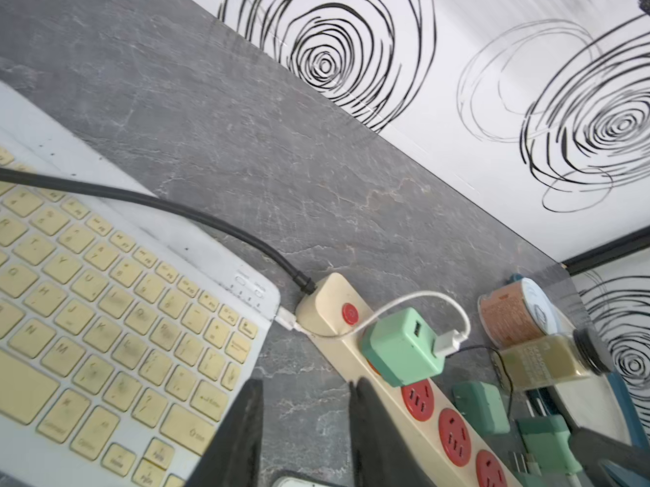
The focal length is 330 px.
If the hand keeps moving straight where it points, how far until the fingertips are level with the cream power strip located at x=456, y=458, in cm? 8.0 centimetres
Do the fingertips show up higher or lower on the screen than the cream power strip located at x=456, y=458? higher
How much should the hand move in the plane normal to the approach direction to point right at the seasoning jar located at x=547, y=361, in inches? right 10.2 inches; down 8.5 inches
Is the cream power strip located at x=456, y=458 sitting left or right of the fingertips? right
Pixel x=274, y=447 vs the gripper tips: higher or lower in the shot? lower
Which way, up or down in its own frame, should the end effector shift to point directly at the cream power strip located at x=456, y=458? down
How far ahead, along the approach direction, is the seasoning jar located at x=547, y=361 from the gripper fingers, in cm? 18.1 centimetres
